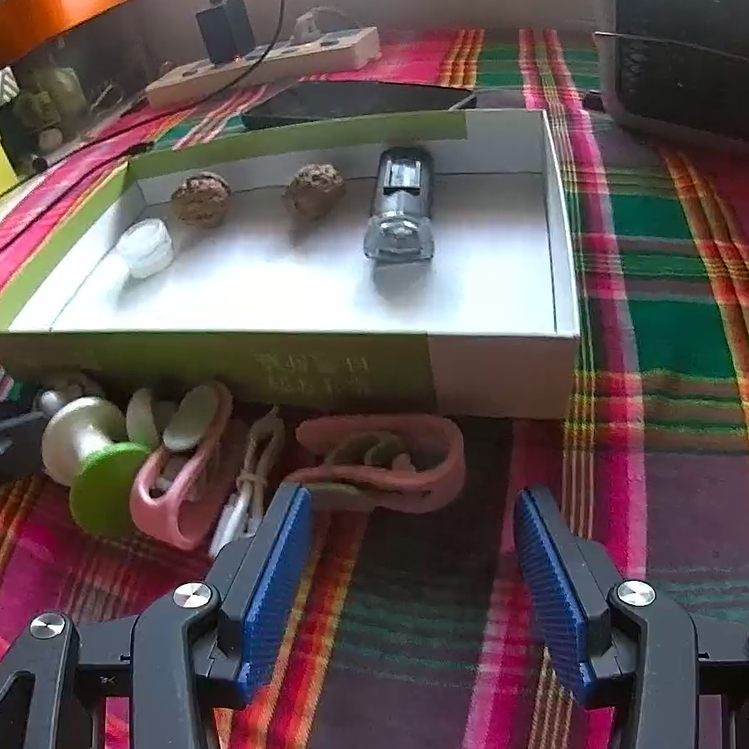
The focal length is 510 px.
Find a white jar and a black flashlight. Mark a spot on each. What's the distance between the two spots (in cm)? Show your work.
White jar: at (145, 248), depth: about 21.6 cm
Black flashlight: at (402, 202), depth: about 19.1 cm
Difference in the image plane: about 12.3 cm
Depth difference = 21.6 - 19.1 = 2.5 cm
Straight-line distance = sqrt(difference in the image plane^2 + depth difference^2) = sqrt(12.3^2 + 2.5^2) = 12.6 cm
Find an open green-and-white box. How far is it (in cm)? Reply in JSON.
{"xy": [495, 376], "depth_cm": 13.1}
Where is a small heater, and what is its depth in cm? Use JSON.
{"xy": [703, 36], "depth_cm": 18.6}
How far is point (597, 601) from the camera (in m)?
0.07
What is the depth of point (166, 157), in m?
0.25
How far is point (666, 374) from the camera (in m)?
0.15
